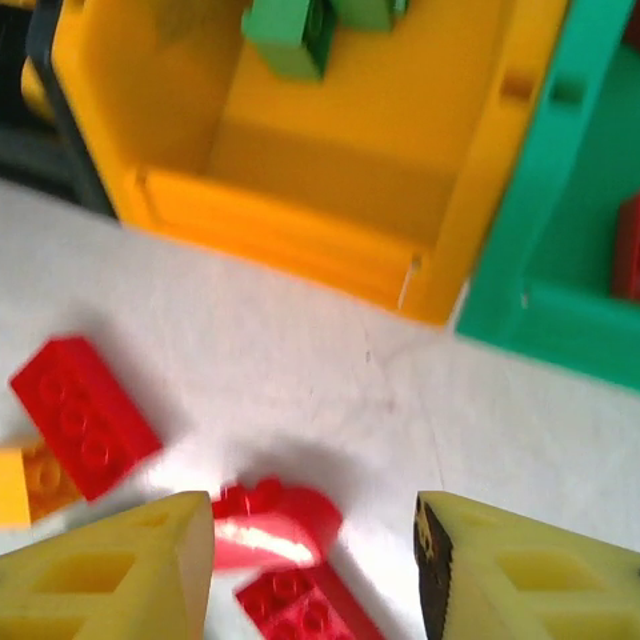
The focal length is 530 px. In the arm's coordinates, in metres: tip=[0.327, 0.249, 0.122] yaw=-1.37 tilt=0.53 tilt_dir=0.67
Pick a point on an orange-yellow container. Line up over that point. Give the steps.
Orange-yellow container: pixel (359, 180)
Spot straight below the gripper: (385, 416)
Gap right in the image: about -0.008 m
Gap up in the image: about 0.088 m
Image right, in the arm's axes = (cos(yaw), sin(yaw)) = (cos(-1.37), sin(-1.37)) = (0.199, -0.980)
Image up, in the arm's axes = (-sin(yaw), cos(yaw)) = (0.980, 0.199)
Move = gap right * image right + gap up * image up = -0.008 * (0.199, -0.980) + 0.088 * (0.980, 0.199) = (0.085, 0.025) m
Target = tip + move = (0.327, 0.249) + (0.085, 0.025) = (0.412, 0.274) m
Distance to move = sqrt(0.085^2 + 0.025^2) = 0.089 m
Lined up before the move (within 0.02 m)? 0.089 >= 0.02, so no
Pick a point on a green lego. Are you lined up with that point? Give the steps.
Green lego: pixel (291, 32)
Spot straight below the gripper: (385, 416)
Gap right in the image: about -0.023 m
Gap up in the image: about 0.130 m
Image right, in the arm's axes = (cos(yaw), sin(yaw)) = (cos(-1.37), sin(-1.37)) = (0.199, -0.980)
Image up, in the arm's axes = (-sin(yaw), cos(yaw)) = (0.980, 0.199)
Move = gap right * image right + gap up * image up = -0.023 * (0.199, -0.980) + 0.130 * (0.980, 0.199) = (0.123, 0.048) m
Target = tip + move = (0.327, 0.249) + (0.123, 0.048) = (0.450, 0.297) m
Distance to move = sqrt(0.123^2 + 0.048^2) = 0.132 m
Lined up (within 0.02 m)? 0.132 >= 0.02, so no
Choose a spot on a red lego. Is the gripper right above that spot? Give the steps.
Red lego: pixel (80, 410)
Spot straight below the gripper: (385, 416)
Gap right in the image: about -0.121 m
Gap up in the image: about 0.002 m
Image right, in the arm's axes = (cos(yaw), sin(yaw)) = (cos(-1.37), sin(-1.37)) = (0.199, -0.980)
Image up, in the arm's axes = (-sin(yaw), cos(yaw)) = (0.980, 0.199)
Move = gap right * image right + gap up * image up = -0.121 * (0.199, -0.980) + 0.002 * (0.980, 0.199) = (-0.022, 0.119) m
Target = tip + move = (0.327, 0.249) + (-0.022, 0.119) = (0.305, 0.368) m
Distance to move = sqrt((-0.022)^2 + 0.119^2) = 0.121 m
Lined up (within 0.02 m)? 0.121 >= 0.02, so no
